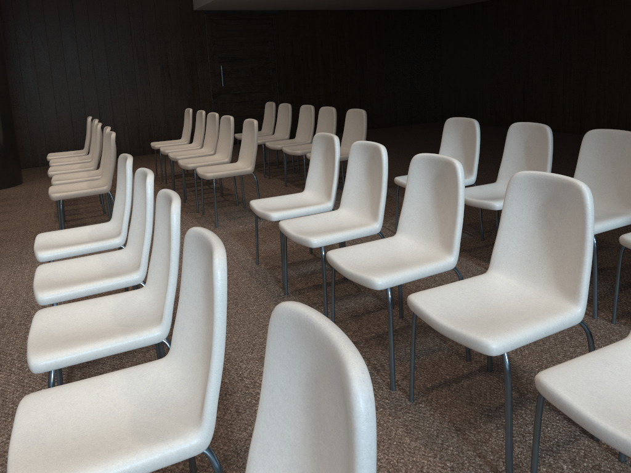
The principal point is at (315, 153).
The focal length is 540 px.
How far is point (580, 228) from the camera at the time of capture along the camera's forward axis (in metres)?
1.86

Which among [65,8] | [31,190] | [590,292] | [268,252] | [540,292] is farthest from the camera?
[65,8]

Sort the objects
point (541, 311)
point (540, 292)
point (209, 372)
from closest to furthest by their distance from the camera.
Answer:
point (209, 372)
point (541, 311)
point (540, 292)

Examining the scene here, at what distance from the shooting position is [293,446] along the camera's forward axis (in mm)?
1027

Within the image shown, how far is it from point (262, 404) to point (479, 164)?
20.5 ft

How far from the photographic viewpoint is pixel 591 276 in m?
3.25

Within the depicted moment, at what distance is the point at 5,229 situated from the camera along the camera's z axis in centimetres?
505

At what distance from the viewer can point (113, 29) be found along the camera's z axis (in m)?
8.97

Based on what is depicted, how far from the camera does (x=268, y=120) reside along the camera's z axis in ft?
25.4

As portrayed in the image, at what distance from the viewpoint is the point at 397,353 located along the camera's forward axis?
2507 mm

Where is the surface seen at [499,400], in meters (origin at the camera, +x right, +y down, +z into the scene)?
(0.72, 0.97, 2.12)

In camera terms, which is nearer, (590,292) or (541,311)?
(541,311)

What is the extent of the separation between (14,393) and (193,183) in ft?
14.6

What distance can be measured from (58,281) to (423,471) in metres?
1.69

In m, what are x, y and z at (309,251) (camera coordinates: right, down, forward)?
(-0.05, 0.73, 3.98)

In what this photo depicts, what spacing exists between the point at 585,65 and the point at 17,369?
8888mm

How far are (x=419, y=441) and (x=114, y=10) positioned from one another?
8641 millimetres

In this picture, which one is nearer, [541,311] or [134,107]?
[541,311]

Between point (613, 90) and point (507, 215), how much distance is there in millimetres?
7485

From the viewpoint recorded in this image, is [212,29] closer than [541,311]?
No

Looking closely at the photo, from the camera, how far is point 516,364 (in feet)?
7.76

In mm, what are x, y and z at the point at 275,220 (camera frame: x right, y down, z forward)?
(-241, 407, 3273)

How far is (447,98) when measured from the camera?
12.0 m
